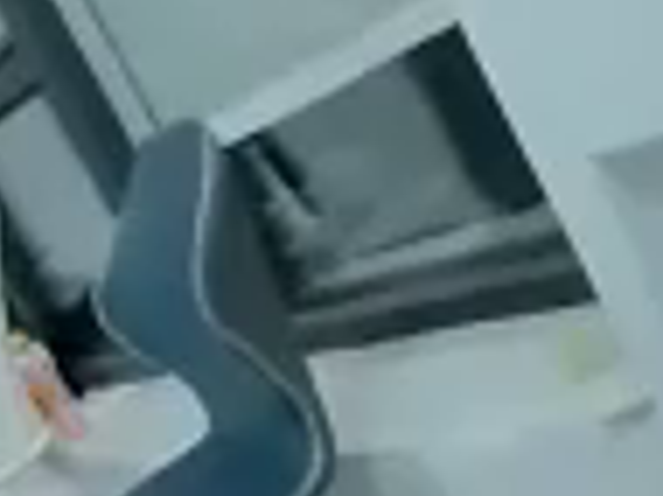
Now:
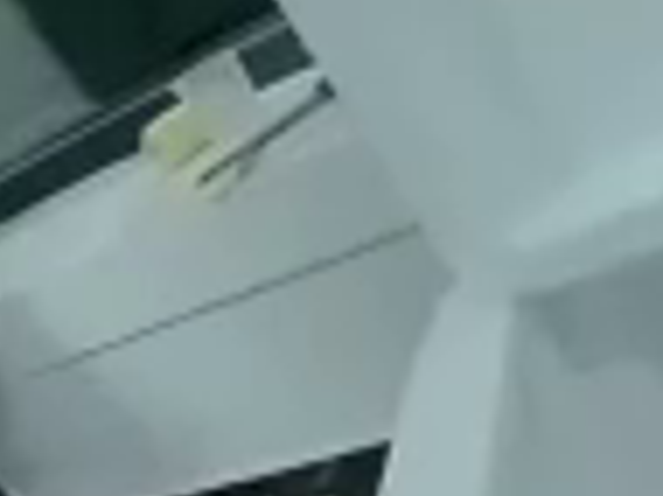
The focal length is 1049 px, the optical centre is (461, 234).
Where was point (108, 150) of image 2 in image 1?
[514, 303]
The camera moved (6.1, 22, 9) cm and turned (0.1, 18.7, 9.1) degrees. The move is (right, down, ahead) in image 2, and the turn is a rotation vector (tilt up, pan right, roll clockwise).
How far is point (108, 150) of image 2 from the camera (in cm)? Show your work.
Same point in image 1: (514, 303)
Lens distortion: too large to triangulate
Depth by eye ≈ 124.1 cm
